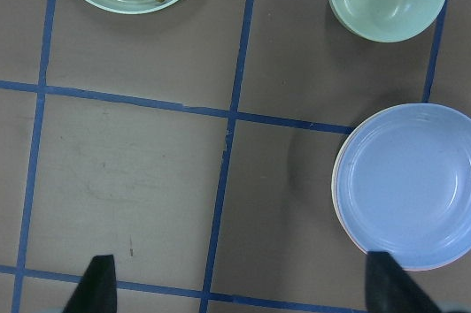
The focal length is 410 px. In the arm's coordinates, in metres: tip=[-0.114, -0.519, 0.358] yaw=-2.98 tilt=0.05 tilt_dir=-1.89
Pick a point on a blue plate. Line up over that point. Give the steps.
Blue plate: at (409, 188)
Spot straight below the gripper: (209, 142)
Gap right in the picture ~ 0.255 m
Gap up in the picture ~ -0.063 m
Picture right, in the arm's axes = (cos(yaw), sin(yaw)) = (cos(-2.98), sin(-2.98)) = (-0.987, -0.161)
Picture up, in the arm's axes = (-sin(yaw), cos(yaw)) = (0.161, -0.987)
Move = gap right * picture right + gap up * picture up = 0.255 * (-0.987, -0.161) + (-0.063) * (0.161, -0.987) = (-0.262, 0.021) m
New position = tip + move = (-0.114, -0.519) + (-0.262, 0.021) = (-0.376, -0.498) m
Length of the move = sqrt((-0.262)**2 + 0.021**2) = 0.263 m
Lined up before the move (within 0.02 m)? 0.263 >= 0.02, so no
